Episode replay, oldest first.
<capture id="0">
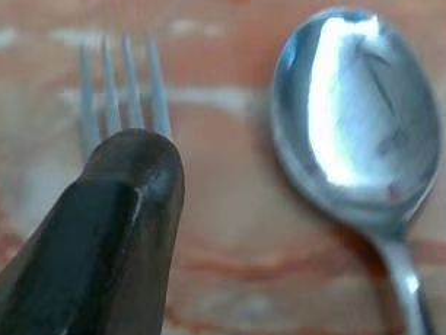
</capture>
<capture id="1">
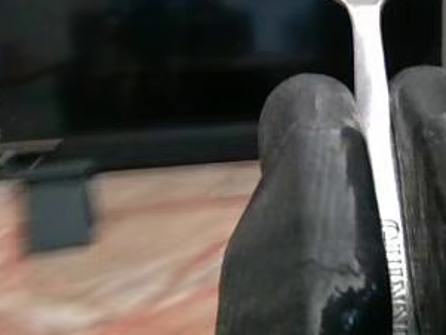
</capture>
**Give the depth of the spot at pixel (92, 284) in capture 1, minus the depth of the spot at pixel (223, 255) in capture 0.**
38.6 cm

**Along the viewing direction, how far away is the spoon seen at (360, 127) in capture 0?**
Approximately 13.4 cm

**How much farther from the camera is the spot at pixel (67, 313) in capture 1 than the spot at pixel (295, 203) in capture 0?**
33.9 cm

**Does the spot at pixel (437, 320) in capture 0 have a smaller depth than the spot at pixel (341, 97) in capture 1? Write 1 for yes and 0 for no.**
0

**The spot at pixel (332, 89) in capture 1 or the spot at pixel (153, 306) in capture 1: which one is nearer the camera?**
The spot at pixel (332, 89) in capture 1

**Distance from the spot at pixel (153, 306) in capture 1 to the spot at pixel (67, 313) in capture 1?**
Approximately 6.4 cm

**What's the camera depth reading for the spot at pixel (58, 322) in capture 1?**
Approximately 46.1 cm

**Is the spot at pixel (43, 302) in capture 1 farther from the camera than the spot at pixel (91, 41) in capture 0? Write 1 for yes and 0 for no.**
1

